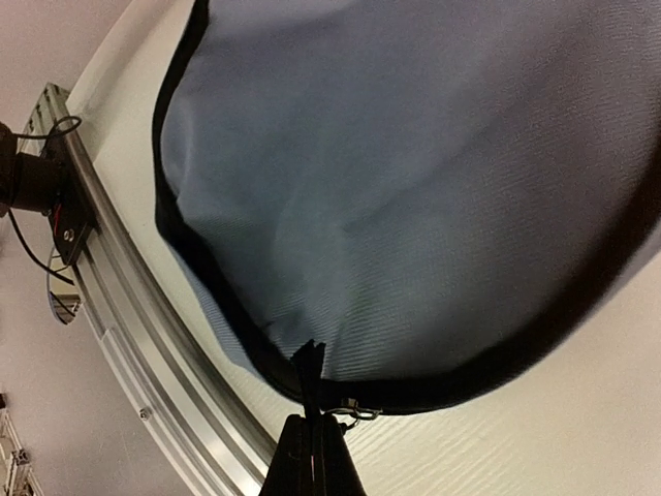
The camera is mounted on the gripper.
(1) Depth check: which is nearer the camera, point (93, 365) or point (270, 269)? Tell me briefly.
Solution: Point (270, 269).
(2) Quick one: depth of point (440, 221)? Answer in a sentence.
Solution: I'd say 0.171 m.
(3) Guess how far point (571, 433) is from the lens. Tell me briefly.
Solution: Approximately 0.151 m.
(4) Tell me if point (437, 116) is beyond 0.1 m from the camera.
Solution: Yes
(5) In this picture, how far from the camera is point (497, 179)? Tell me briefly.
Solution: 0.160 m from the camera.
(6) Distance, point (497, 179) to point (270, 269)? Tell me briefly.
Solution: Looks like 0.135 m.
